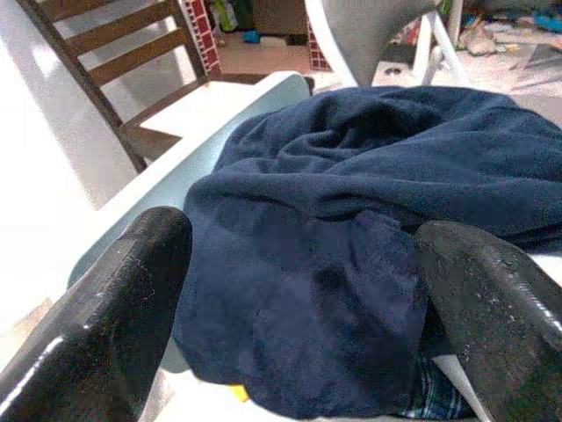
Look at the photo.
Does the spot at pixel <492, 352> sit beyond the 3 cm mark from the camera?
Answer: Yes.
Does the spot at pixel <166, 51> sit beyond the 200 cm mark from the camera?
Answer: No.
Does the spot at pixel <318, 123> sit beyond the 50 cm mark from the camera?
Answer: No.
